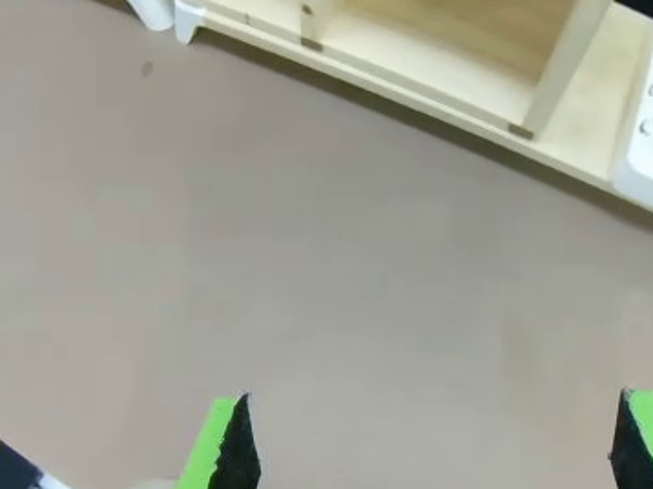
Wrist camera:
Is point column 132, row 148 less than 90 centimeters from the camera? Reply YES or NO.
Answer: YES
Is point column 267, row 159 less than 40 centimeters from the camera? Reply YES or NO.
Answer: NO
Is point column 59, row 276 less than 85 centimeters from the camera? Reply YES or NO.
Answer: YES
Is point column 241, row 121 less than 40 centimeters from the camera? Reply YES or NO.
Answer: NO
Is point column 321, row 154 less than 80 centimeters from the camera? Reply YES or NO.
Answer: YES
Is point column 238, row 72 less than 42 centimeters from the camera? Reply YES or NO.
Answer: NO
